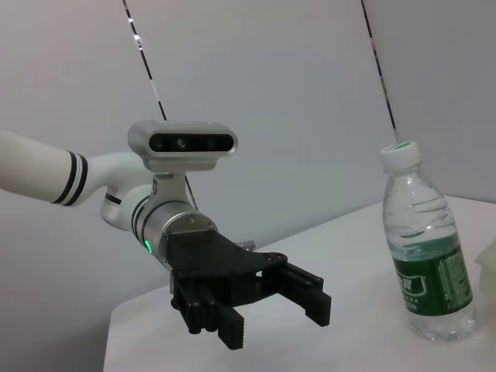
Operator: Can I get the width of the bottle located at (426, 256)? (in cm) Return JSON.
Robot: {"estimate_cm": 6.0}
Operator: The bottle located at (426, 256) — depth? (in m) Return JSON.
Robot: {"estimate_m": 0.406}
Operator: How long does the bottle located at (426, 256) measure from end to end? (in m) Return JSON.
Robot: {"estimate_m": 0.183}
